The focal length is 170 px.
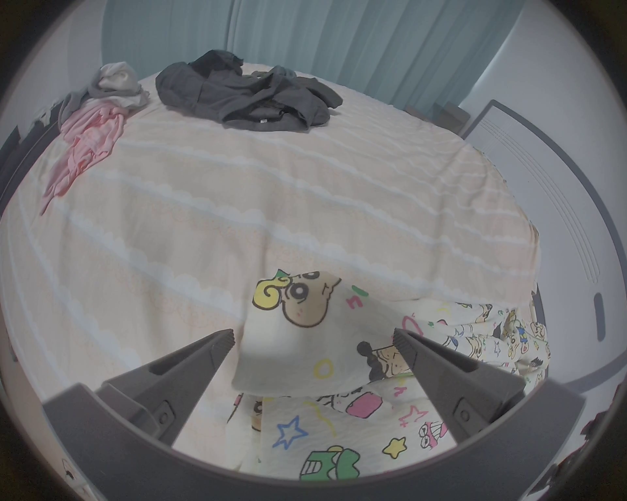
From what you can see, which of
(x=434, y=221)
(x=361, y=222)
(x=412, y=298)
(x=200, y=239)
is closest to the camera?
(x=200, y=239)

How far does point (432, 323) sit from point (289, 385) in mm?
128

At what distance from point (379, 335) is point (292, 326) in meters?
0.06

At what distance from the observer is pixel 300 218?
16.9cm

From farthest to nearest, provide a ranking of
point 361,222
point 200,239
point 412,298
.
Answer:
point 361,222 → point 412,298 → point 200,239

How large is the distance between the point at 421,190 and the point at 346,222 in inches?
8.24

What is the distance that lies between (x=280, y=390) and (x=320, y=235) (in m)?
0.13

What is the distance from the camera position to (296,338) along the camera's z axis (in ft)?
0.26

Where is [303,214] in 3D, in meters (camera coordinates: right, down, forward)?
(-0.009, -0.037, 0.173)

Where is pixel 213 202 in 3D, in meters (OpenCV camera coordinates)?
(-0.099, -0.048, 0.151)

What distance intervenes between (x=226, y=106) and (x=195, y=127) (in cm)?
6.6

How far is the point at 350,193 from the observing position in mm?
211

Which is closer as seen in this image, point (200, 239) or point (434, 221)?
point (200, 239)

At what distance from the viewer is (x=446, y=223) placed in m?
0.24

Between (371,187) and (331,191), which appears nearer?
(331,191)

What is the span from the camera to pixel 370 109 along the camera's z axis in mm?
535

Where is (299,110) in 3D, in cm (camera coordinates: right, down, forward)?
(-2.2, -24.3, 24.1)

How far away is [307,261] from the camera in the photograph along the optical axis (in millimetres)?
150

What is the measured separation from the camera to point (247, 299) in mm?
122

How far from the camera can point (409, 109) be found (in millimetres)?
976

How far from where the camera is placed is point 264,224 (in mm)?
155

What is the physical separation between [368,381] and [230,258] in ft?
0.44
